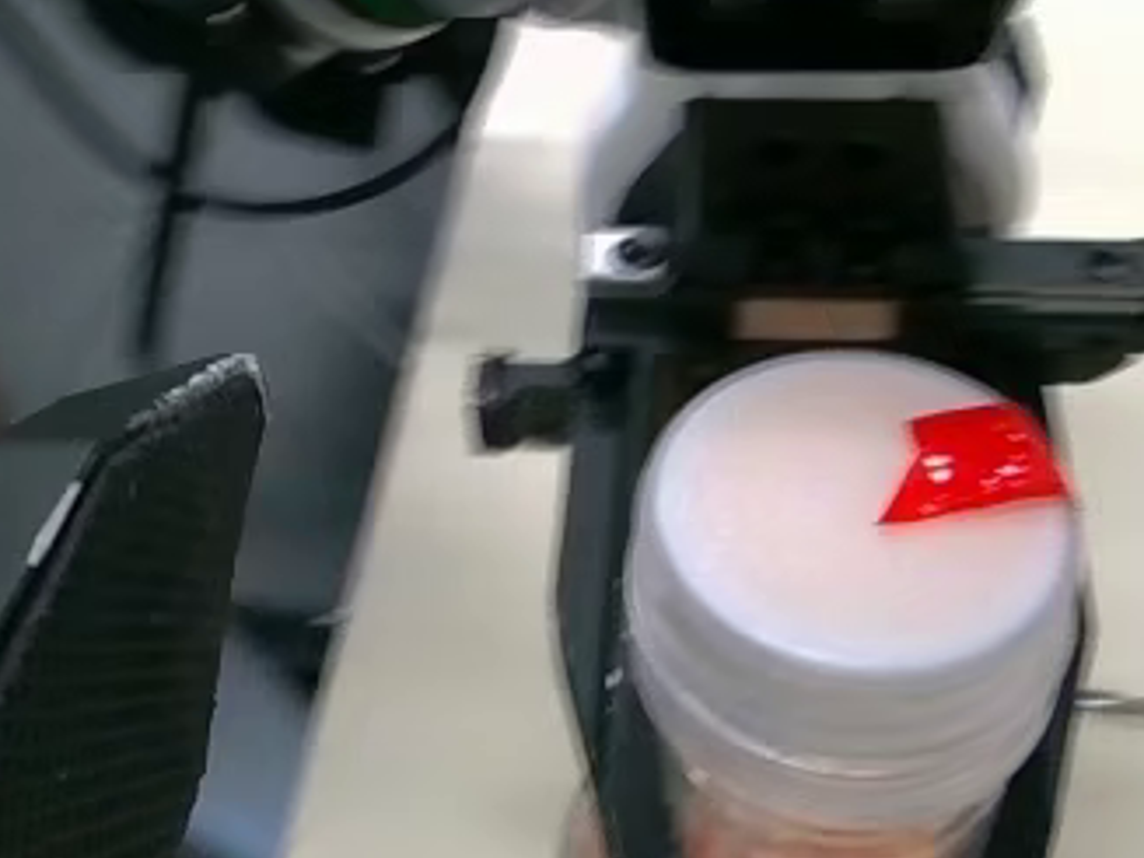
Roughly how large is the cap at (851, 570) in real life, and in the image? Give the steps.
Physical size: about 4.5 cm
Endpoints: (851, 351), (851, 828)
Size in the image = 828 - 351 = 477 px
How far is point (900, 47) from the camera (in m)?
0.155
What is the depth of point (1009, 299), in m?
0.161
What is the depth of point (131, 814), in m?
0.073
